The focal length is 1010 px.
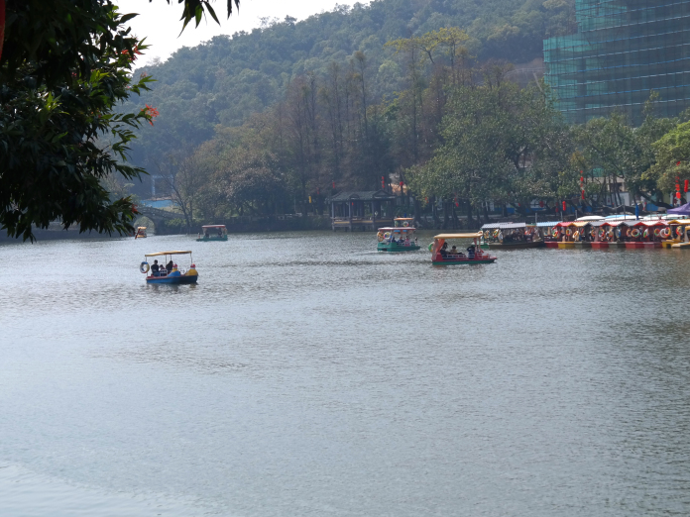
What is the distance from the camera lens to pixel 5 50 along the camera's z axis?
7561 mm

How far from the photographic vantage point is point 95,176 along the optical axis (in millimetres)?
12069

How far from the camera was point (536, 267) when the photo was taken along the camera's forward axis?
62358 mm

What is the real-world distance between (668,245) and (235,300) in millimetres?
37638

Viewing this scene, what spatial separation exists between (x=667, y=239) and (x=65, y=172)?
70.3 metres

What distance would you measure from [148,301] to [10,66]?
149 ft

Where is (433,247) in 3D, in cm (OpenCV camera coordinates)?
(615, -79, 6946)

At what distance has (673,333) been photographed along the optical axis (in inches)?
1336

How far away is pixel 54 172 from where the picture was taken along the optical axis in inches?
426

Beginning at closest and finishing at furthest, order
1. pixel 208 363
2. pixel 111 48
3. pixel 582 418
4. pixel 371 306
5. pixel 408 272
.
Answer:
pixel 111 48 < pixel 582 418 < pixel 208 363 < pixel 371 306 < pixel 408 272

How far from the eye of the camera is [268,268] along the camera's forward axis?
240 ft

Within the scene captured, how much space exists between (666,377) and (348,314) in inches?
752

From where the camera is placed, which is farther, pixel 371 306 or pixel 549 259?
pixel 549 259

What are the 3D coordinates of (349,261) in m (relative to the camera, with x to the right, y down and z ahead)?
(0.35, 0.26, 76.09)

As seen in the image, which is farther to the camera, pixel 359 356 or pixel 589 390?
pixel 359 356

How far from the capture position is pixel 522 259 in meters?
69.8

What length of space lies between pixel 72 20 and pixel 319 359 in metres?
25.0

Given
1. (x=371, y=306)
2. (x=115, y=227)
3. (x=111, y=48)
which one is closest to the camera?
(x=111, y=48)

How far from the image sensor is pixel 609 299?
144ft

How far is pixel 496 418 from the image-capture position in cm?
2233

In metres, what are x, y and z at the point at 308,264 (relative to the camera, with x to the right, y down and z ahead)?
(-2.68, 0.48, 75.25)

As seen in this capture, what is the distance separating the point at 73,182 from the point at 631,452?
40.9 feet
